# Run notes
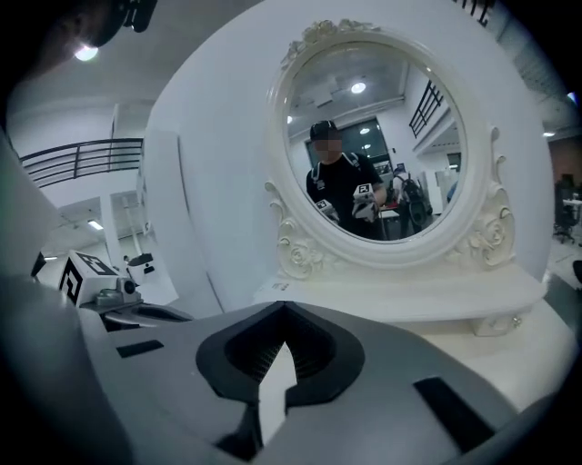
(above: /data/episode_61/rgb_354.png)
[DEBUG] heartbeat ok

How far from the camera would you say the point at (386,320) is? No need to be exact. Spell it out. Two hundred millimetres
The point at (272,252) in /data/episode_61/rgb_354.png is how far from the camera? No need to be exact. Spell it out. Four hundred ninety-five millimetres
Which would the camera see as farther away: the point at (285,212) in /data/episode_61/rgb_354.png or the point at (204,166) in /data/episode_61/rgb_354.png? The point at (204,166) in /data/episode_61/rgb_354.png
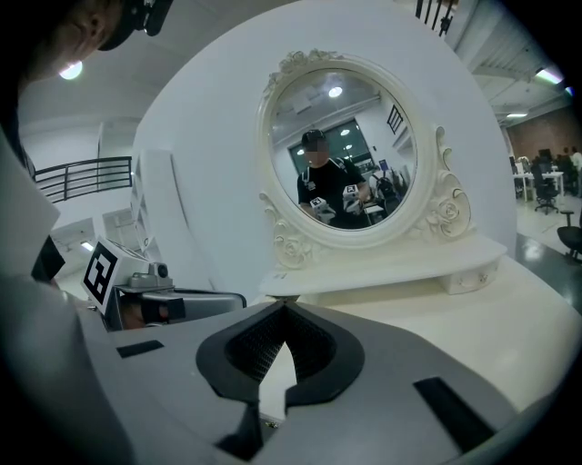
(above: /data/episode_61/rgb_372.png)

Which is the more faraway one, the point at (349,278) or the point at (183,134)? The point at (183,134)
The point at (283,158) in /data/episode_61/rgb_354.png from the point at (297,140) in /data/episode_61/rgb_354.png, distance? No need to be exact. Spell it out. Sixty-nine millimetres
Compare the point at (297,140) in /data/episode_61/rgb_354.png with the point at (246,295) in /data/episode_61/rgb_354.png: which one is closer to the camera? The point at (297,140) in /data/episode_61/rgb_354.png
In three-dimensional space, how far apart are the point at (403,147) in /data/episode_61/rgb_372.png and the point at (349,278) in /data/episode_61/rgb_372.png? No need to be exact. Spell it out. Four hundred fifteen millimetres
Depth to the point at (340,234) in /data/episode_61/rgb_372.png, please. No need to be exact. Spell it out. Four hundred thirteen millimetres
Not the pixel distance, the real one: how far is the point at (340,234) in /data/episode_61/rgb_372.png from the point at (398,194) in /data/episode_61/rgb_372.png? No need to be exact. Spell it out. Two hundred sixteen millimetres
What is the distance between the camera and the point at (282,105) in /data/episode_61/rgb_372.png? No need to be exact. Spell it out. Three hundred ninety-three millimetres
